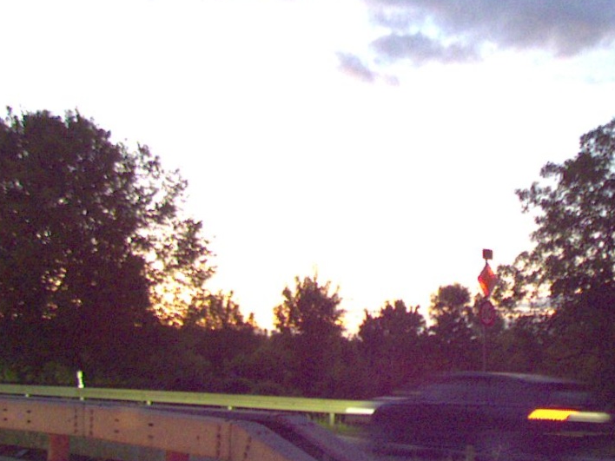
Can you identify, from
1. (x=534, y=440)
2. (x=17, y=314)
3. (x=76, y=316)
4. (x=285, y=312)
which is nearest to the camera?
(x=534, y=440)

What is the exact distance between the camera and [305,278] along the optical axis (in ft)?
138

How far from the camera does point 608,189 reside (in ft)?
107

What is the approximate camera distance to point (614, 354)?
101 feet

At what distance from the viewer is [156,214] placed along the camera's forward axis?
34.9 m

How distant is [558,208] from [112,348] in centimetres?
1866

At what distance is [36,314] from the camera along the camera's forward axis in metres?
34.9

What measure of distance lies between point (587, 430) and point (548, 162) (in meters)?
24.6

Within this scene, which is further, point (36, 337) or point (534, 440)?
point (36, 337)

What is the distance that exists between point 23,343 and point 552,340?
22234 mm

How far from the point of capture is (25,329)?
124 feet

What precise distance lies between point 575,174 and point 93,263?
1956 centimetres

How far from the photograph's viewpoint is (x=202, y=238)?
3933 centimetres

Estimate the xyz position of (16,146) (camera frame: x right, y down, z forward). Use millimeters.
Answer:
(-12283, -3355, 38910)

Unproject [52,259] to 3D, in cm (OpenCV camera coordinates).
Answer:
(-917, 111, 3252)

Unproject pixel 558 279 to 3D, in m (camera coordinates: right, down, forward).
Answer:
(9.20, 1.74, 31.10)

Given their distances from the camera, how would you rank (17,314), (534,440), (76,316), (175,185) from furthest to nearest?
(175,185) > (17,314) > (76,316) > (534,440)

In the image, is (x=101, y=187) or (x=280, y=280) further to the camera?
(x=280, y=280)

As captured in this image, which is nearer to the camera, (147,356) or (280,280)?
(147,356)

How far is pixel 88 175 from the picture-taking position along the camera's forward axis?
35.1m

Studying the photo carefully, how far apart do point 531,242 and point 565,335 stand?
13.0 feet

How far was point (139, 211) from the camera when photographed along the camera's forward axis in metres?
34.7

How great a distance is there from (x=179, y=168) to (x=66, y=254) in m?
5.93
